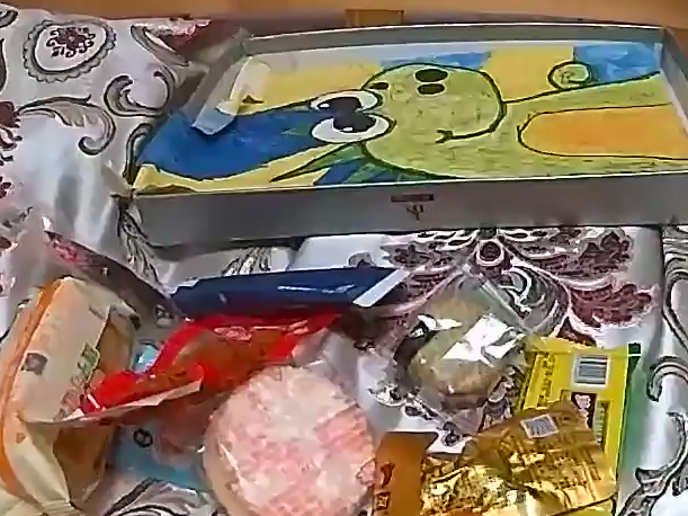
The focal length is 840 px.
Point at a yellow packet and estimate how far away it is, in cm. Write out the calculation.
Position in the image: (538, 466)
Edges: (375, 498), (599, 448)
Span in pixels = sqrt((599 - 375)**2 + (498 - 448)**2) = 230 px
Real span ~ 9.9 cm
Depth = focal length * real span / span in pixels = 840 * 9.9 / 230 = 36.2 cm
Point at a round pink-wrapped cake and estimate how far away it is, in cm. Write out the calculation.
Position in the image: (288, 446)
Edges: (225, 509), (356, 404)
Span in pixels = sqrt((356 - 225)**2 + (509 - 404)**2) = 168 px
Real span ~ 7.4 cm
Depth = focal length * real span / span in pixels = 840 * 7.4 / 168 = 37.0 cm
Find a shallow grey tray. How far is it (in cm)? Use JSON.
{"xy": [682, 197], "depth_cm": 44.7}
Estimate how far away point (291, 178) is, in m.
0.523
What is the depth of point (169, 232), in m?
0.472
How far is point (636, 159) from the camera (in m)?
0.514
